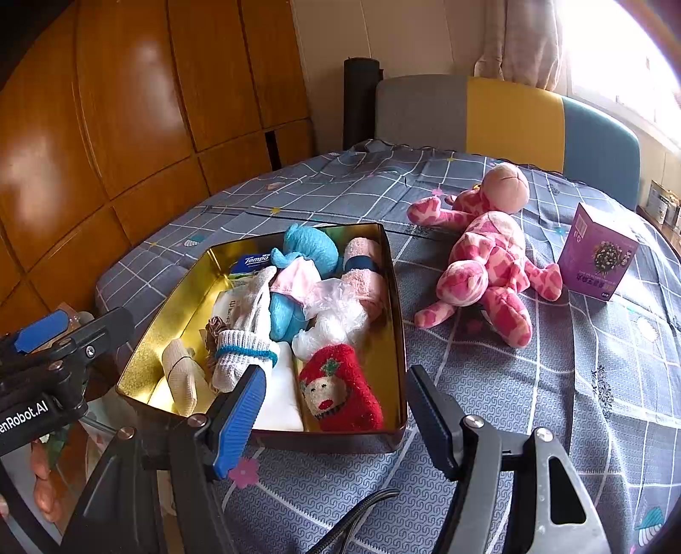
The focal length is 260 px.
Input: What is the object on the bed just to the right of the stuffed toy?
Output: A purple box
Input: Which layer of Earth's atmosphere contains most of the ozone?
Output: The stratosphere
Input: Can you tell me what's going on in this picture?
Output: A gripper is held over a bed with a patterned cover, where a gold-lined box of socks and other soft items sits near a pink patched stuffed animal and a purple box.
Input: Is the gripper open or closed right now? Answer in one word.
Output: Open
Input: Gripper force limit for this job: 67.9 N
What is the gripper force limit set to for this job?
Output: The gripper force limit is set to 67.9 N.
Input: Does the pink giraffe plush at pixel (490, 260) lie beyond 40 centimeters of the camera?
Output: No
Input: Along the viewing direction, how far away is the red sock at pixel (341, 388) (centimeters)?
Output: 19.5
